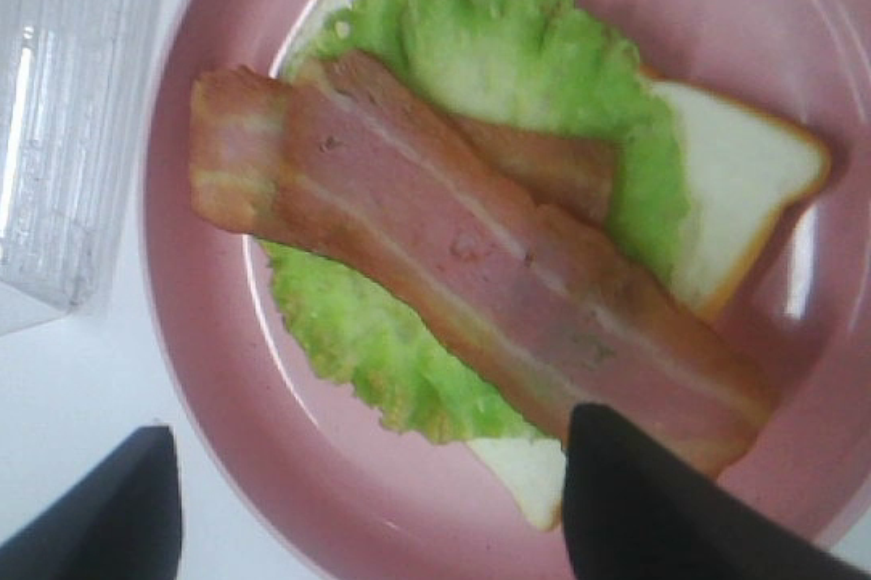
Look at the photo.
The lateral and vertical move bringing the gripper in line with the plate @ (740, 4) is 86 mm right and 62 mm up.
